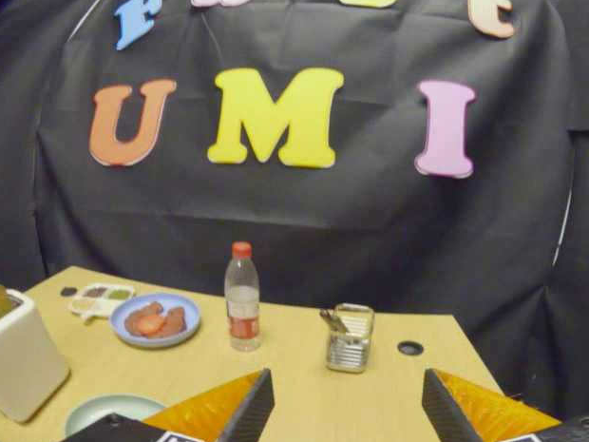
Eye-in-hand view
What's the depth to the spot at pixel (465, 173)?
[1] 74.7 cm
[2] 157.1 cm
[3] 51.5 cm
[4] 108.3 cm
1
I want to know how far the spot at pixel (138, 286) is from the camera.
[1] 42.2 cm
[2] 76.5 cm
2
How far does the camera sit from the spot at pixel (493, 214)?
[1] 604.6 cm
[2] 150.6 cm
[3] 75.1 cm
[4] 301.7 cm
3
